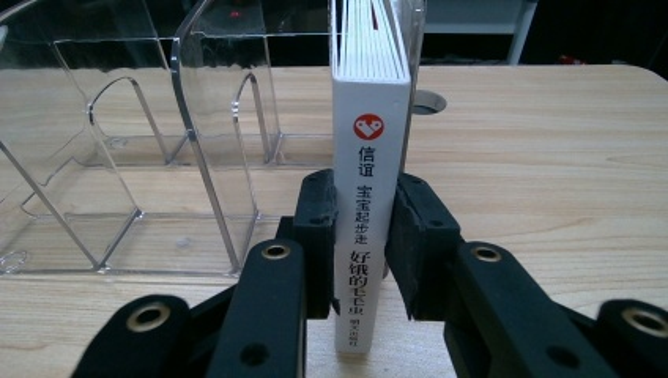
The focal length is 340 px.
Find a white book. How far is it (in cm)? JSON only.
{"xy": [369, 63], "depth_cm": 7.3}
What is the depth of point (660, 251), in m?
0.19
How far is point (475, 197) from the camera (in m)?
0.23
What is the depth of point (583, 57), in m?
1.75
